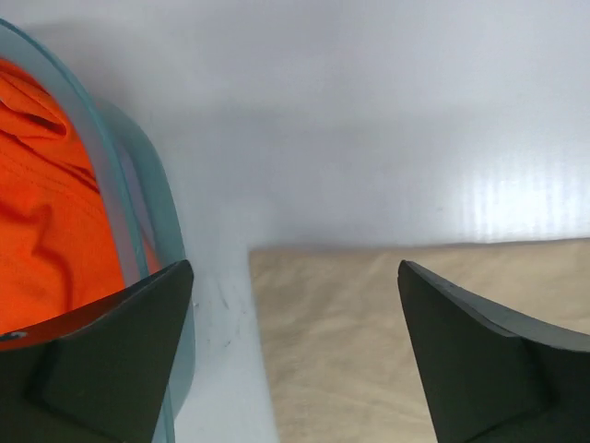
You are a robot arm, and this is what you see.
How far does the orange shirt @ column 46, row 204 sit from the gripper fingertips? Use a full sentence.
Distance from the claw tips to the orange shirt @ column 46, row 204 is estimated at 171mm.
